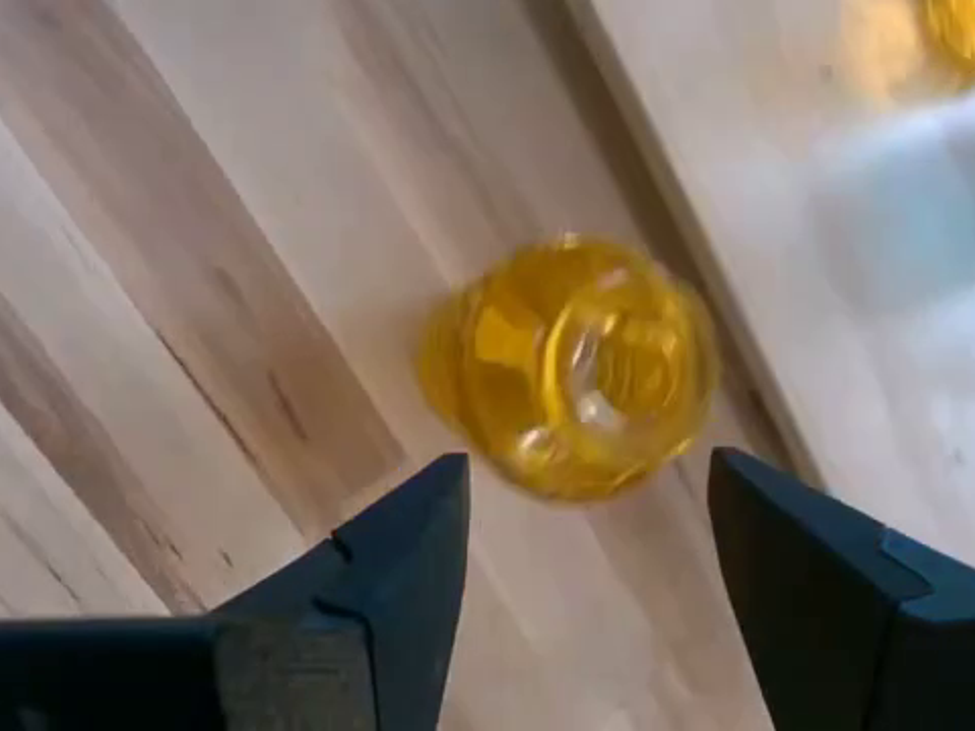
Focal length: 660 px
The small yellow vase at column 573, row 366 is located 4.5 cm from the end effector's fingertips.
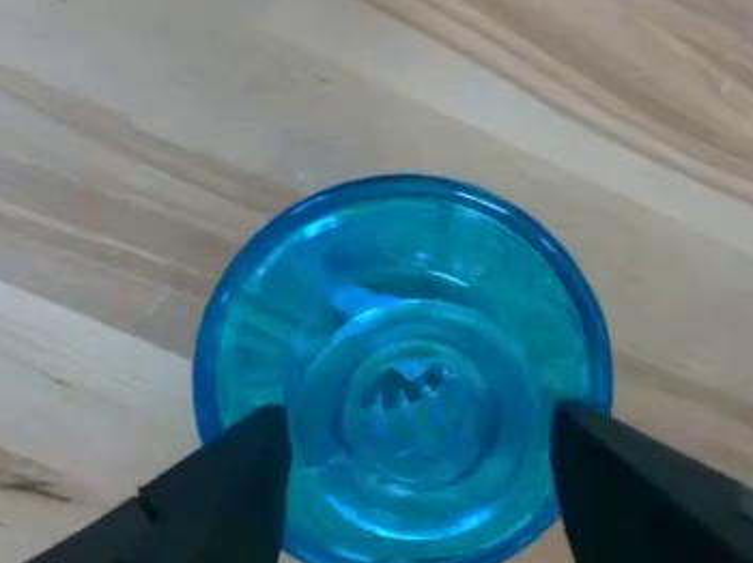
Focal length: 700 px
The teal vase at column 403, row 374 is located 1.1 cm from the end effector's fingertips.
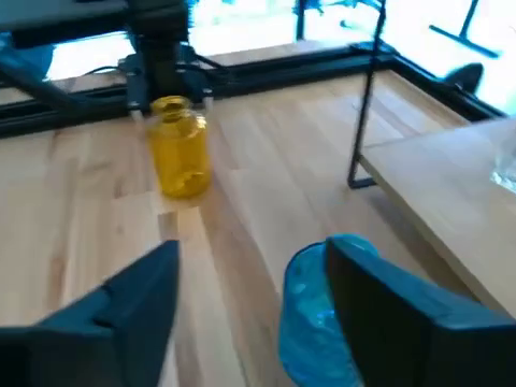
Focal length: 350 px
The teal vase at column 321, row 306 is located 9.3 cm from the end effector's fingertips.
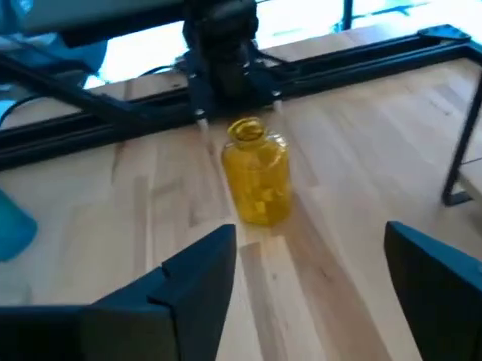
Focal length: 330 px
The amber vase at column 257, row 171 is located 17.5 cm from the end effector's fingertips.
